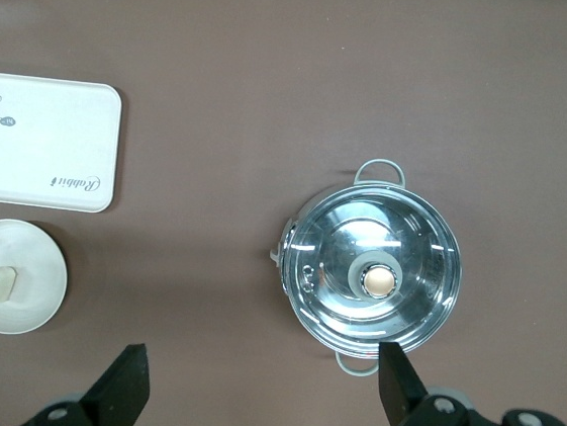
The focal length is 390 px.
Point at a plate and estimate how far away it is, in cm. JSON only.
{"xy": [11, 243], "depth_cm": 67.6}
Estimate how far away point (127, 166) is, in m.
0.674
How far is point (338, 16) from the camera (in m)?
0.655
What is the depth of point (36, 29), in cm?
67.3
